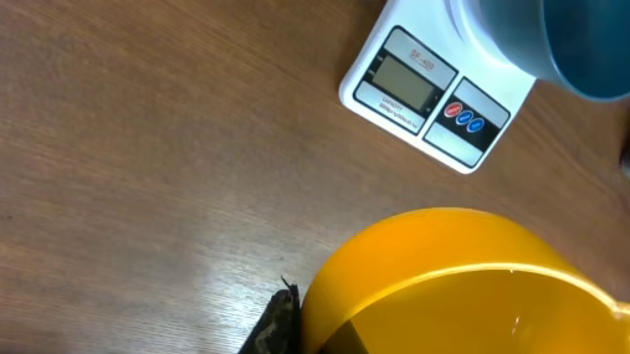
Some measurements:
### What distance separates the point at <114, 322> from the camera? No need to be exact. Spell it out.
Two hundred seventy-three millimetres.

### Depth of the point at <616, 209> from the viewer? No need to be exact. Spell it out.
Four hundred ninety-eight millimetres.

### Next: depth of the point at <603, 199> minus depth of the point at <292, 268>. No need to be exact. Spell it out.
One hundred fifty-six millimetres.

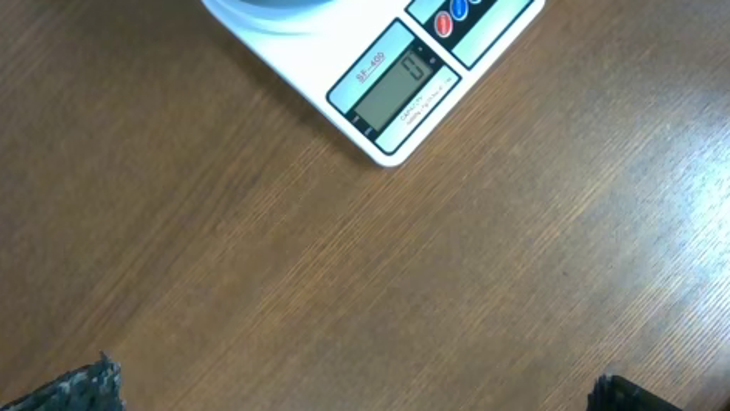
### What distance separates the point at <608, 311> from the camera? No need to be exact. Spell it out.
Three hundred fourteen millimetres.

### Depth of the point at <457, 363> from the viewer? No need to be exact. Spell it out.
Three hundred fourteen millimetres.

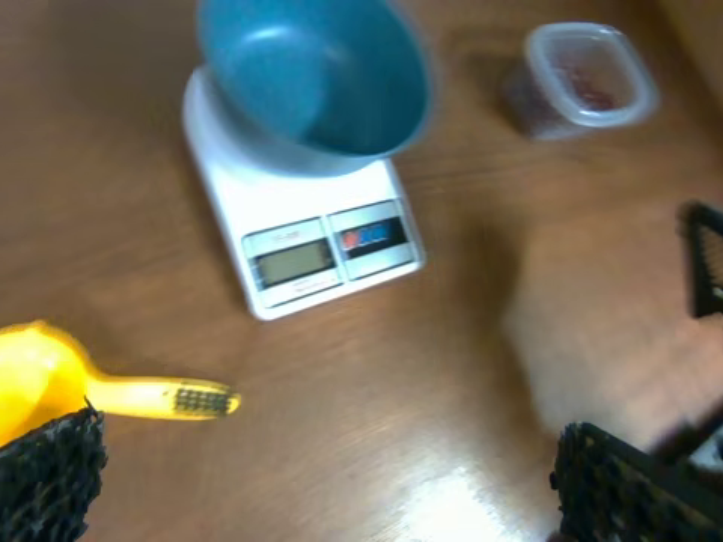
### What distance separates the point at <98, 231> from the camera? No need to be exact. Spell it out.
Three hundred nineteen millimetres.

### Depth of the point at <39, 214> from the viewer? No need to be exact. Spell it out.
Three hundred five millimetres.

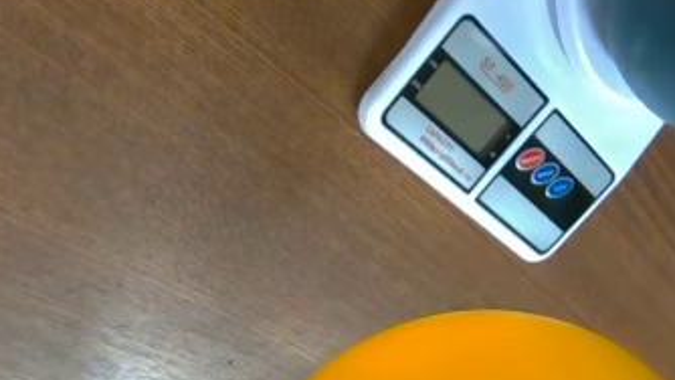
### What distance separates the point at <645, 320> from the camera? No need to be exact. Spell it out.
Four hundred sixty-three millimetres.

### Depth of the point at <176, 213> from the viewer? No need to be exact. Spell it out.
Two hundred sixty-seven millimetres.

